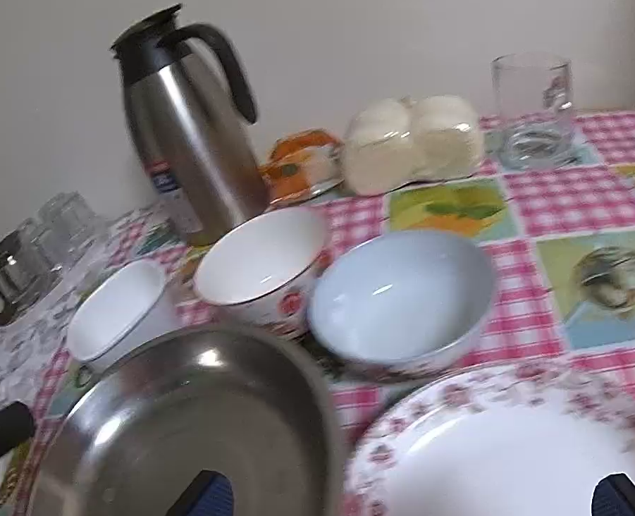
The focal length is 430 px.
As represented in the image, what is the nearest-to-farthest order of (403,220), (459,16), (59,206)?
(403,220) < (459,16) < (59,206)

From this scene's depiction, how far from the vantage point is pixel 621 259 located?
277 millimetres

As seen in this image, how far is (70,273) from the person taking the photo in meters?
0.610

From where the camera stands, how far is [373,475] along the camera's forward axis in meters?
0.201

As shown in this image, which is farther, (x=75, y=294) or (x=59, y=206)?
(x=59, y=206)

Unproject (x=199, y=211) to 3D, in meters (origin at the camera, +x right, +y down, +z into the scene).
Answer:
(-0.136, -0.056, 0.485)

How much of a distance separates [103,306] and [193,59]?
0.271 metres

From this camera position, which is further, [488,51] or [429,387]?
[488,51]

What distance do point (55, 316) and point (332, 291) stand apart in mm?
481

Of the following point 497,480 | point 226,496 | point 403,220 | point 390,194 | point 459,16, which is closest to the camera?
point 226,496

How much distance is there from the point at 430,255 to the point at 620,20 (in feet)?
1.685

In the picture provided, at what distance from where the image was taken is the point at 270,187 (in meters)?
0.547

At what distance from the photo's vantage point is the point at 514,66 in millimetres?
368

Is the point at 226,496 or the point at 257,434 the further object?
the point at 257,434

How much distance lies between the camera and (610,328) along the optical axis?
23.4cm

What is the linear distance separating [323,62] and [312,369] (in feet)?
1.576

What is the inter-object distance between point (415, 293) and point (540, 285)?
0.095 m

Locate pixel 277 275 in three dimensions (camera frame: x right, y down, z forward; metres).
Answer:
(-0.035, 0.014, 0.375)

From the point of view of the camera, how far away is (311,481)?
7.80 inches

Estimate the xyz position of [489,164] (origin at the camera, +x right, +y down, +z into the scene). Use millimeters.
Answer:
(183, -109, 446)

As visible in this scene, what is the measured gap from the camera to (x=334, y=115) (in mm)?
609

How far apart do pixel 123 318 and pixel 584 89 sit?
2.164ft

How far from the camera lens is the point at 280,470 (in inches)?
8.37
